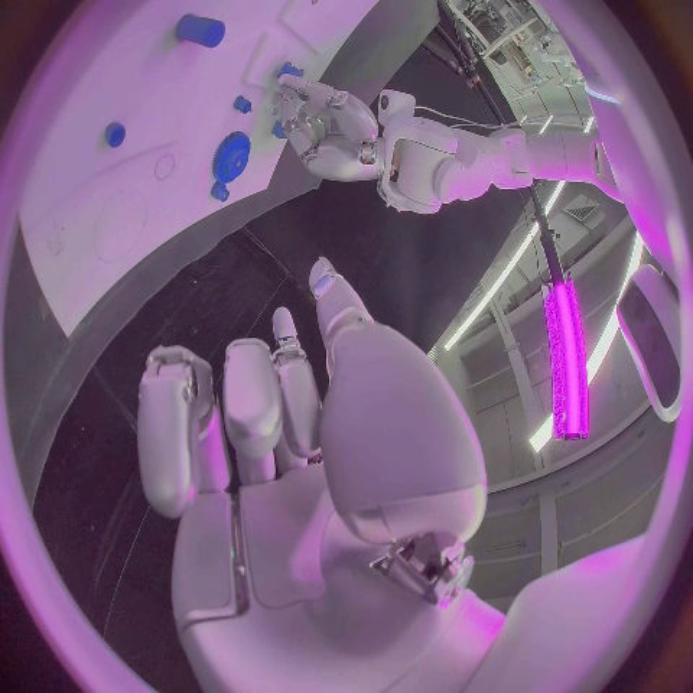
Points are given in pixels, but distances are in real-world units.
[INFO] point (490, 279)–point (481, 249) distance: 170 centimetres
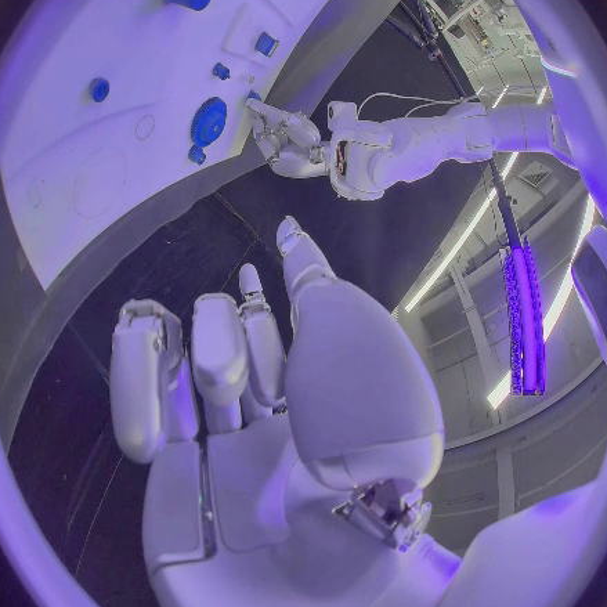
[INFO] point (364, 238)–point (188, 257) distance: 97 centimetres
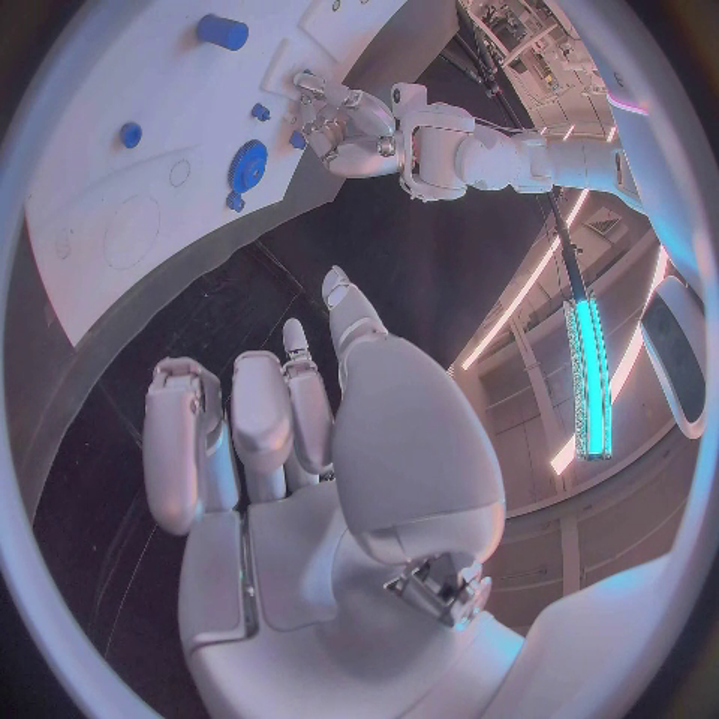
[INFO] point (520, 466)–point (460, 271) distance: 228 centimetres
